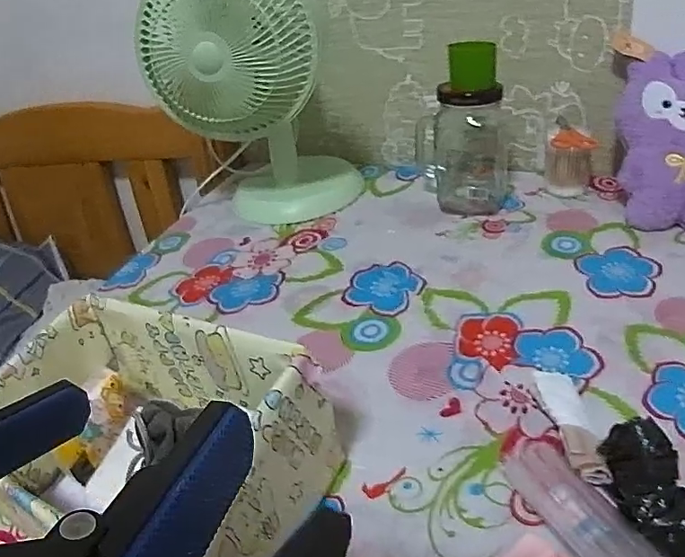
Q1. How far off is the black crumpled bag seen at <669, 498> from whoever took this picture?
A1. 23.9 centimeters

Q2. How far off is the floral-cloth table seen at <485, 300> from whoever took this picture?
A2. 47.2 centimeters

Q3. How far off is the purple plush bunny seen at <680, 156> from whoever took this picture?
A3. 48.9 centimeters

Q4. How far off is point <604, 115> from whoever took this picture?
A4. 62.0 centimeters

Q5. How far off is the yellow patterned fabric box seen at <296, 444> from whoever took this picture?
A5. 28.7 centimeters

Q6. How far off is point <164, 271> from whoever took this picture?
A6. 60.1 centimeters

